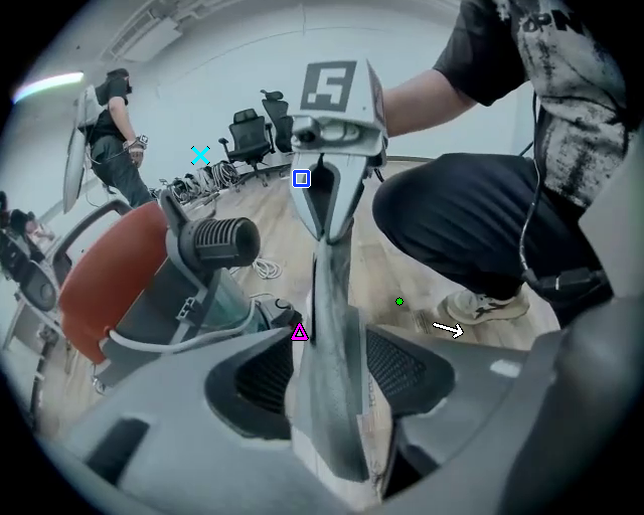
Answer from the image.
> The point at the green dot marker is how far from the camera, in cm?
About 44.8 cm
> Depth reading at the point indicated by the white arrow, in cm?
About 33.3 cm
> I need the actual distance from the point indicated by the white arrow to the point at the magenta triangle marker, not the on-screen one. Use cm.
About 48.2 cm
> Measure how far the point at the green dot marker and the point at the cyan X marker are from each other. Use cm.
About 328.4 cm
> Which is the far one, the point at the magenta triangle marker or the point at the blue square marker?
The point at the magenta triangle marker
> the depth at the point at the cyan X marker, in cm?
About 183.8 cm
